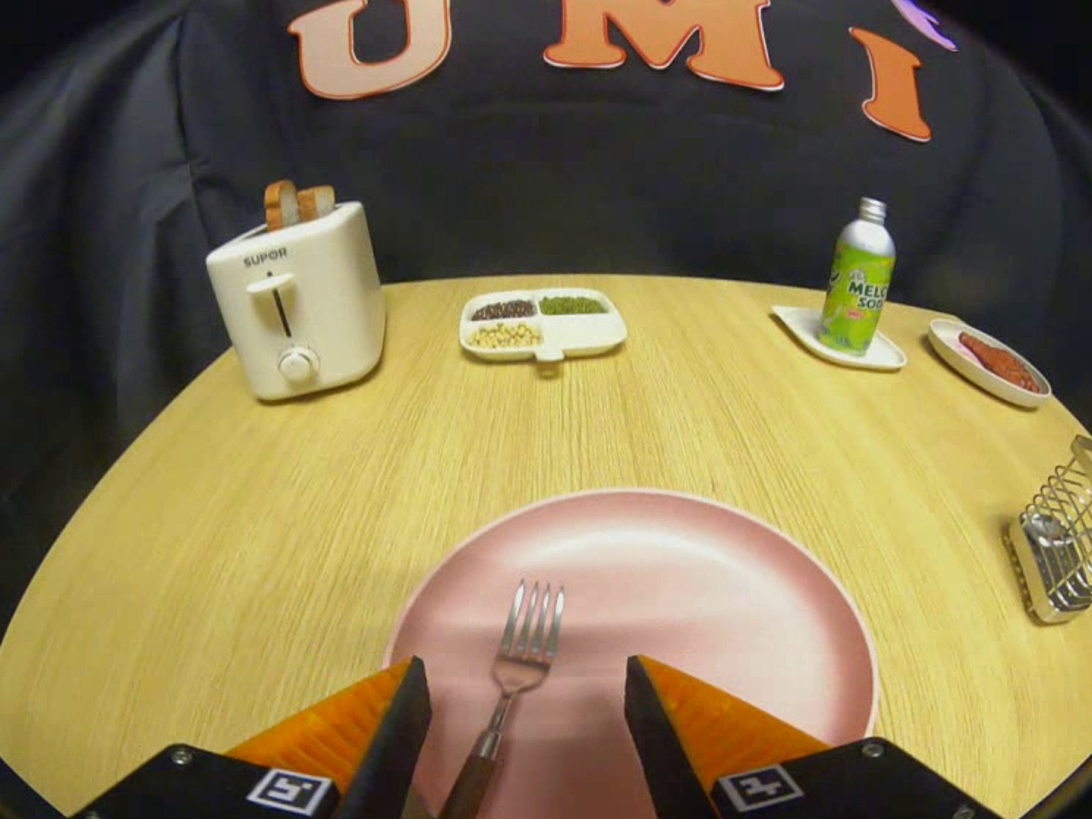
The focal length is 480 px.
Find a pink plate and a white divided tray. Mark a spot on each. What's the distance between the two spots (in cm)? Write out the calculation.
Pink plate: at (695, 588), depth ≈ 22.0 cm
White divided tray: at (578, 334), depth ≈ 43.2 cm
Gap across the image ≈ 21.7 cm
Depth gap = 43.2 - 22.0 = 21.2 cm
Straight-line distance = sqrt(gap across the image^2 + depth gap^2) = sqrt(21.7^2 + 21.2^2) = 30.3 cm
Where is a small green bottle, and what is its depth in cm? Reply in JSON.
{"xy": [864, 246], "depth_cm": 32.8}
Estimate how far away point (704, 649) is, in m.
0.196
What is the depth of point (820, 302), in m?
0.538
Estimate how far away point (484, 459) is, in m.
0.319
